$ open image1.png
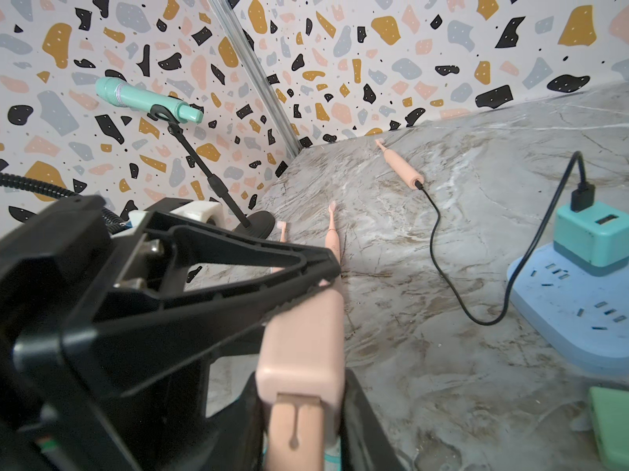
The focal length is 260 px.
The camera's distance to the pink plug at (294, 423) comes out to 6.8 cm.
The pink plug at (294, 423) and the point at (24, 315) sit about 7.1 cm from each other.
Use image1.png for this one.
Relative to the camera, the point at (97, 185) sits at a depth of 51.2 cm.
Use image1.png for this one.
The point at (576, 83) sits 45.1 cm from the camera.
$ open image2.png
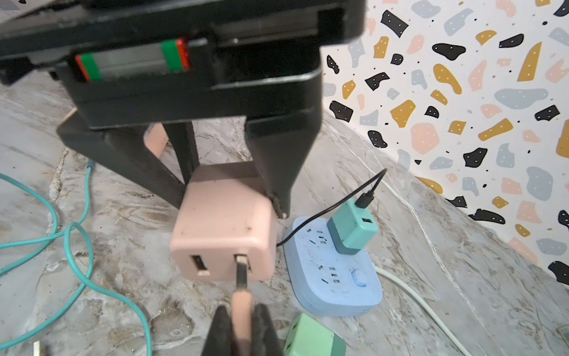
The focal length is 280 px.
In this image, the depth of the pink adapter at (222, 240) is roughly 10.4 cm.
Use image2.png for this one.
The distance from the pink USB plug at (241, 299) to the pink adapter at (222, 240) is 2.2 cm.
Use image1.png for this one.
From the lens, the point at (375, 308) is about 32.5 cm away.
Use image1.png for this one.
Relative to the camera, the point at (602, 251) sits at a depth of 20.4 cm.
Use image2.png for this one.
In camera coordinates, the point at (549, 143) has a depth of 55.2 cm.
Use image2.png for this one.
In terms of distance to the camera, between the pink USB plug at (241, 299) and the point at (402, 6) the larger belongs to the point at (402, 6).
